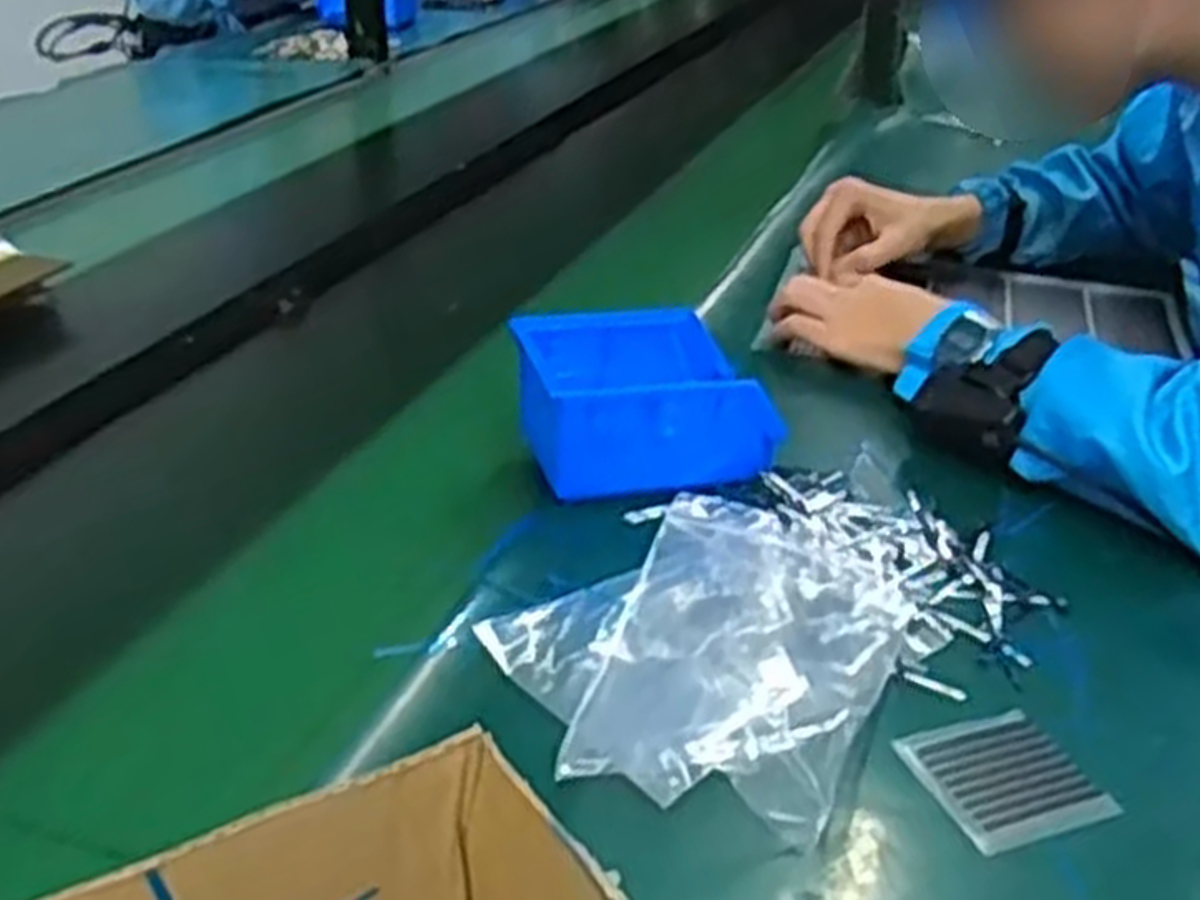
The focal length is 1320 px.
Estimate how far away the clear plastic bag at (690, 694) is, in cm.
61.5
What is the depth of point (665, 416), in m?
0.749
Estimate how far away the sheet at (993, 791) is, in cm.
56.2
